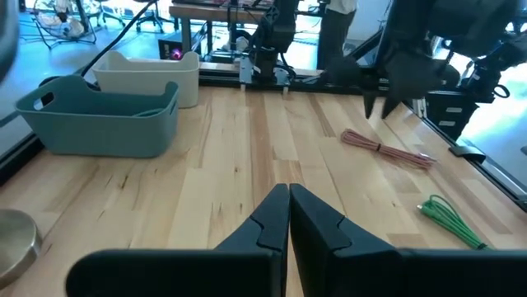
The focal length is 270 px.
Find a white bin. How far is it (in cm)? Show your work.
Location: (125, 75)
Opposite edges: (96, 79), (197, 80)
Size in pixels = sqrt((197 - 96)^2 + (80 - 79)^2) = 101 px
Physical size: about 18.1 cm
Distance from the camera = focal length * physical size / size in pixels = 270 * 18.1 / 101 = 48.4 cm
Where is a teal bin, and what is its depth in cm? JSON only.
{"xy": [92, 123], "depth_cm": 36.1}
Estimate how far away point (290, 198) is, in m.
0.091
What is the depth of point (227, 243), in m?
0.061
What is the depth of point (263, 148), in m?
0.473
